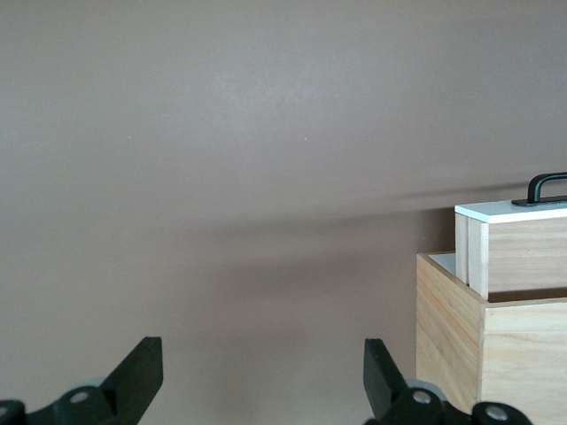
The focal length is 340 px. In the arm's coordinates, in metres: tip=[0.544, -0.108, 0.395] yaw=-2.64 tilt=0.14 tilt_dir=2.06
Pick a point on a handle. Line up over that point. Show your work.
Handle: pixel (534, 199)
Spot straight below the gripper: (279, 199)
Offset right in the image ~ 0.320 m
Offset up in the image ~ 0.016 m
Image right, in the arm's axes = (cos(yaw), sin(yaw)) = (cos(-2.64), sin(-2.64)) = (-0.877, -0.481)
Image up, in the arm's axes = (-sin(yaw), cos(yaw)) = (0.481, -0.877)
Move = offset right * image right + offset up * image up = 0.320 * (-0.877, -0.481) + 0.016 * (0.481, -0.877) = (-0.273, -0.168) m
Target = tip + move = (0.544, -0.108) + (-0.273, -0.168) = (0.271, -0.276) m
Length of the move = sqrt((-0.273)**2 + (-0.168)**2) = 0.321 m
Lined up before the move (within 0.02 m)? 0.321 >= 0.02, so no
